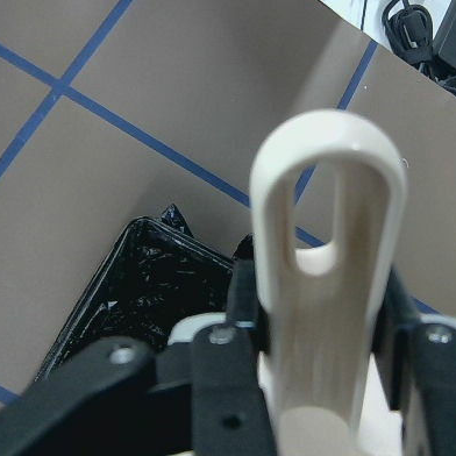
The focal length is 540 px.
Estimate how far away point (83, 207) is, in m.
0.490
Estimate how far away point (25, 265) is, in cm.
46.2
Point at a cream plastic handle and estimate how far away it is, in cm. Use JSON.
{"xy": [320, 293], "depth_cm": 15.0}
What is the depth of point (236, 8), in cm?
59.7
